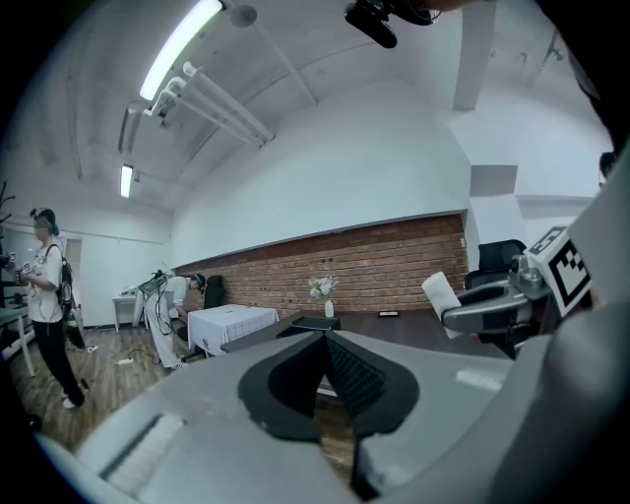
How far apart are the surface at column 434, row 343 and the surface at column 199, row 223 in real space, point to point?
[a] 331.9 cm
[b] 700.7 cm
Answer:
a
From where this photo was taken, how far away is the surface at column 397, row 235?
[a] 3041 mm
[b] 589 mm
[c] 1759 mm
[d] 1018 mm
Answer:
d
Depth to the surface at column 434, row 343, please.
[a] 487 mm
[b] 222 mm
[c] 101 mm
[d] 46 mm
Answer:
a
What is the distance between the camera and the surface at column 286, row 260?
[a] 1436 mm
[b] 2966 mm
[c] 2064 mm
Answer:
a
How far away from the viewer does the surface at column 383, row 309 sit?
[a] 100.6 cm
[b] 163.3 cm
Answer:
a
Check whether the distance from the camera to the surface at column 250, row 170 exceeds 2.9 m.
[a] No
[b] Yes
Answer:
a
